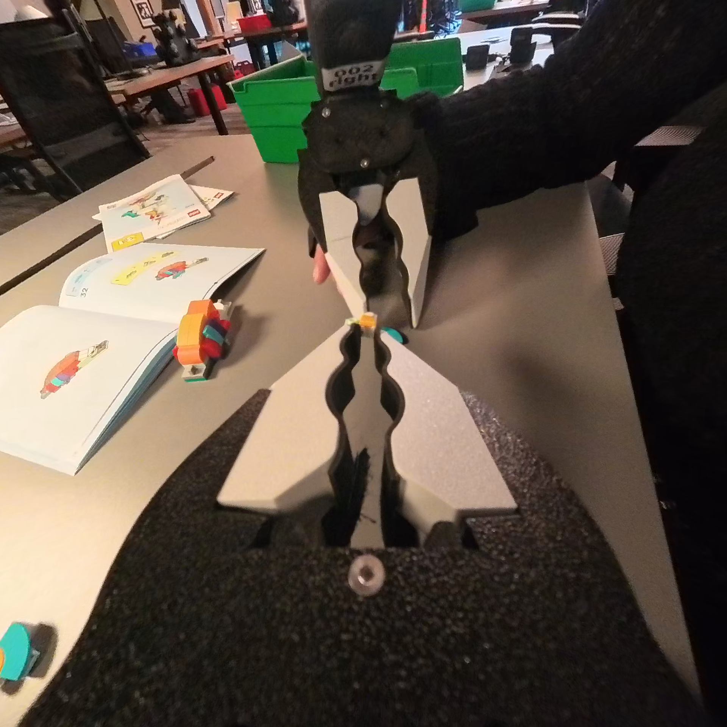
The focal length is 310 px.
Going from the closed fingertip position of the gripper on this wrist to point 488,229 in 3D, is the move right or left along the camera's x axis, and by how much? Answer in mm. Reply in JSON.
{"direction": "right", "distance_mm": 125}

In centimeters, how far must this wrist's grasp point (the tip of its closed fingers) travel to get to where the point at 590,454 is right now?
13.3

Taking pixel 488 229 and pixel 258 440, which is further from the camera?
pixel 488 229

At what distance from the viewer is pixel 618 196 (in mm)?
415

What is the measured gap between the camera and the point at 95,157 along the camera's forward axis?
160.2 centimetres

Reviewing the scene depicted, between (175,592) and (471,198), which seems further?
(471,198)

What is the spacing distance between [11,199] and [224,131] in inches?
87.88

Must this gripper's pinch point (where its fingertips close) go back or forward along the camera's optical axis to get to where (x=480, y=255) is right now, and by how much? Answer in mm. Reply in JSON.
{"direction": "forward", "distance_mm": 126}

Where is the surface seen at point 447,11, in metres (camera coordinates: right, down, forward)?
(1.104, -4.609, 3.998)

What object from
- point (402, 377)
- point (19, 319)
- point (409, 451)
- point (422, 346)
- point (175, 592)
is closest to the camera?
point (175, 592)

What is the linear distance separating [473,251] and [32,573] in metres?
0.363

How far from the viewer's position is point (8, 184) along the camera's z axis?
10.945 feet

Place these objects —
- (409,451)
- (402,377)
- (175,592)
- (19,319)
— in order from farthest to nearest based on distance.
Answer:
(19,319) > (402,377) > (409,451) > (175,592)

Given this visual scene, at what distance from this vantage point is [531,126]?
11.30 inches

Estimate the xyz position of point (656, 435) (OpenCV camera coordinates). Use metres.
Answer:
(0.178, 0.044, 0.185)

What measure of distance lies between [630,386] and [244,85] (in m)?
0.561

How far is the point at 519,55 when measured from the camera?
1.082 metres

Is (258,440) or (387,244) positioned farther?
(387,244)

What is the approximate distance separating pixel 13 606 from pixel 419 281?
0.915 feet

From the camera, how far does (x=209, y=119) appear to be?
432.5cm

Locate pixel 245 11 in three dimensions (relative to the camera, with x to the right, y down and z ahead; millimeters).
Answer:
(-1760, -5229, 4537)

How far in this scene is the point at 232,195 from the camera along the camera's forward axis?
0.438 m

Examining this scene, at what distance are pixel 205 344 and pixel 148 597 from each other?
0.192 meters

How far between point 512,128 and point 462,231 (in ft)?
0.323

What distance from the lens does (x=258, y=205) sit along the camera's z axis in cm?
40.5

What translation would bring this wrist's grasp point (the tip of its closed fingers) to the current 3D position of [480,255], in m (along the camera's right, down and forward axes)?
(0.106, -0.083, 0.126)

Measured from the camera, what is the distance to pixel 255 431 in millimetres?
81
